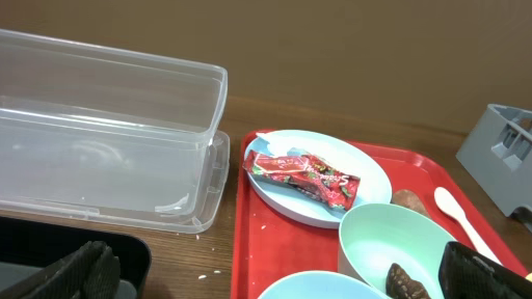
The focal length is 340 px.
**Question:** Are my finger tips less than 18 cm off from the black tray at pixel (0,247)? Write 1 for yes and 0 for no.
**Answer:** 0

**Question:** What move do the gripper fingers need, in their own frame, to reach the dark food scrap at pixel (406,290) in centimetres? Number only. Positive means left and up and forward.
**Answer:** -10.8, -16.5, 12.7

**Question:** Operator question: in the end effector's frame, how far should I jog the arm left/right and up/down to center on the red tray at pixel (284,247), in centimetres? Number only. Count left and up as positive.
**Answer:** -0.5, -16.2

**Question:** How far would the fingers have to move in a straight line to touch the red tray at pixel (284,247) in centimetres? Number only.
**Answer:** 23.7

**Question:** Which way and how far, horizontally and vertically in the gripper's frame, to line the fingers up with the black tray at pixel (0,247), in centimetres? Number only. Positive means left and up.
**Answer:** 20.9, -11.1

